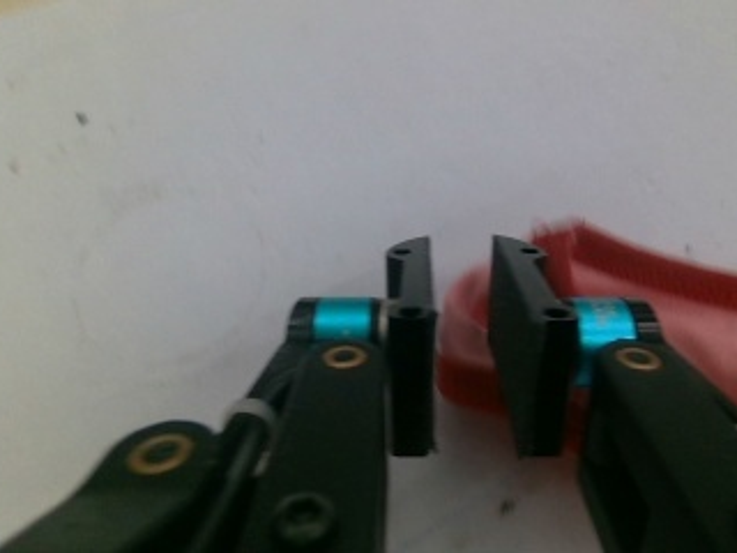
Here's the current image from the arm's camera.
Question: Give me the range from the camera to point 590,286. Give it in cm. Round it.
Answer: 11 centimetres.

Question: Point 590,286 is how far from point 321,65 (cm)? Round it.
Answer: 11 centimetres.

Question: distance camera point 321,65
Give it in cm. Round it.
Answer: 16 centimetres.

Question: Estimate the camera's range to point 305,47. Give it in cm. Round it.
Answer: 17 centimetres.

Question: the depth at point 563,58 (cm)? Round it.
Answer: 16 centimetres.

